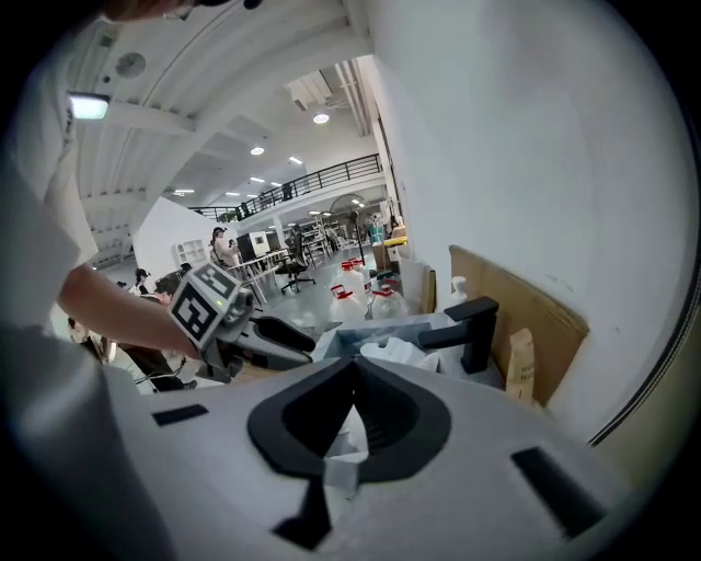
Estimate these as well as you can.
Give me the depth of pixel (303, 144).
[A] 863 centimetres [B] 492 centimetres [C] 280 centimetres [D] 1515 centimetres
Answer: B
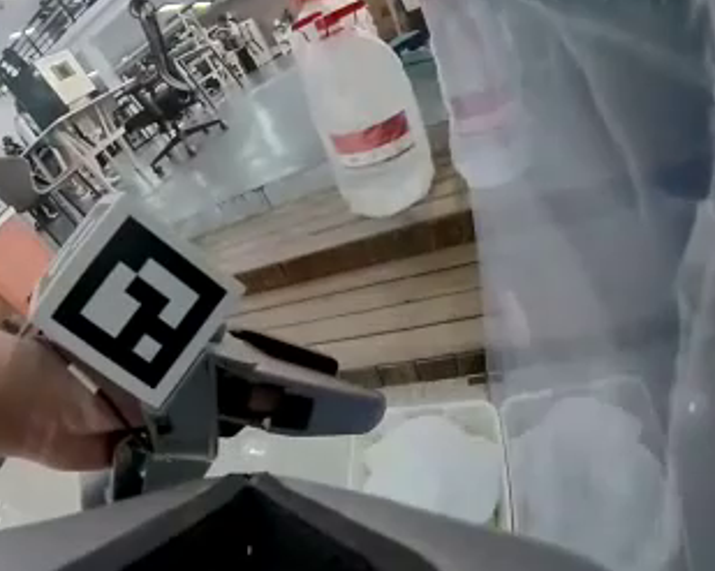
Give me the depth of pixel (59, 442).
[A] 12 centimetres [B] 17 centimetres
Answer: A
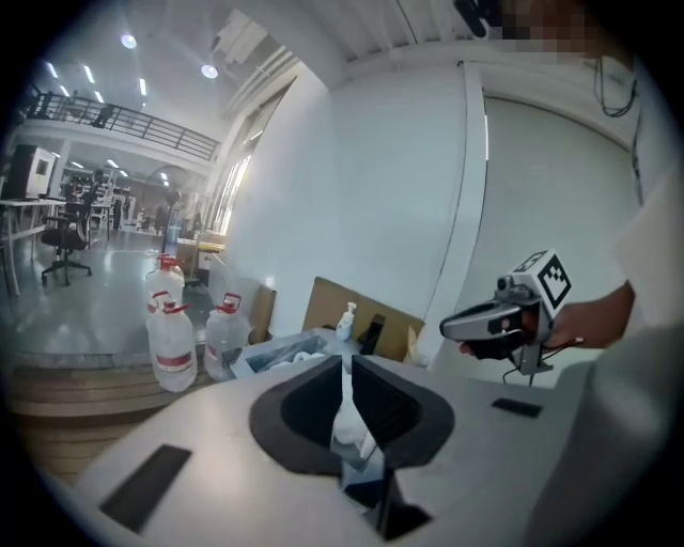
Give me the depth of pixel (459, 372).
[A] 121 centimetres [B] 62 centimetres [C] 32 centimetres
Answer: B
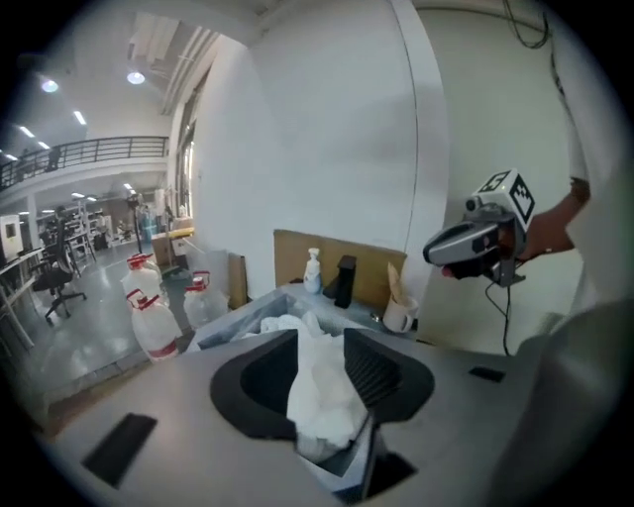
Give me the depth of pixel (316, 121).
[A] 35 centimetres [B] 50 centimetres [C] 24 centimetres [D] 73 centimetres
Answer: B
